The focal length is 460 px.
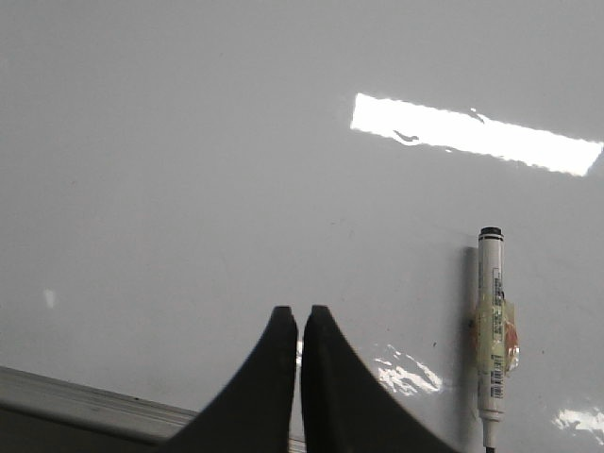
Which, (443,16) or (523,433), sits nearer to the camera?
(523,433)

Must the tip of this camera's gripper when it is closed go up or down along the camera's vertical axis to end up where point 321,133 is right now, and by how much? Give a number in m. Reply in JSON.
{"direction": "up", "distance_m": 0.088}

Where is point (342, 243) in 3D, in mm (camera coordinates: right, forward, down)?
(27, 318, 25)

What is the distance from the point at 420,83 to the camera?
365 mm

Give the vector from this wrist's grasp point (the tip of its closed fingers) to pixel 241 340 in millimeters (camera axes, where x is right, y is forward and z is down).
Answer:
(-38, 176, 50)

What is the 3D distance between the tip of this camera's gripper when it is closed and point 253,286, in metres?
0.19

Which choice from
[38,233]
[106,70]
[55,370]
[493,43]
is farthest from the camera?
[493,43]

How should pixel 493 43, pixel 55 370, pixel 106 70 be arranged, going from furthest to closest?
pixel 493 43
pixel 106 70
pixel 55 370

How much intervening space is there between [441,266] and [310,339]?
0.789 feet

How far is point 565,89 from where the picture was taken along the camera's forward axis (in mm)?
377

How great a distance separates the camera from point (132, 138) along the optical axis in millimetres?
329

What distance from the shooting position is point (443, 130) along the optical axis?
354mm

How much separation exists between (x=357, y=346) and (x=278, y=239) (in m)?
0.09

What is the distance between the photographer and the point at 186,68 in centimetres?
35.1

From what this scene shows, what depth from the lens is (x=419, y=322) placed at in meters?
0.31

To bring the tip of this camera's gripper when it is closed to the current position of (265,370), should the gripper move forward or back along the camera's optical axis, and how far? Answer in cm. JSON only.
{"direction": "back", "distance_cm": 3.4}

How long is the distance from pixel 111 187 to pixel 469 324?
255 millimetres

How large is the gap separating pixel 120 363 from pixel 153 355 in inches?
0.76

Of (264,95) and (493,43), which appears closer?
(264,95)

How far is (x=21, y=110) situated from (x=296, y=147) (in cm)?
19.4

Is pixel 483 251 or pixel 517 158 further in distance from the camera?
pixel 517 158

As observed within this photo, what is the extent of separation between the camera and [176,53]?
35.5 centimetres

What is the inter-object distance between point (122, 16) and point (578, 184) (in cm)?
36.9

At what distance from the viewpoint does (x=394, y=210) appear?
0.33 metres

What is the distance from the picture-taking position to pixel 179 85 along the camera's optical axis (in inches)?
13.64

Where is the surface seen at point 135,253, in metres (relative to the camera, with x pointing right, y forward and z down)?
(-0.108, 0.303, 0.030)

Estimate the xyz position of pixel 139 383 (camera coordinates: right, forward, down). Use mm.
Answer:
(-97, 279, 105)
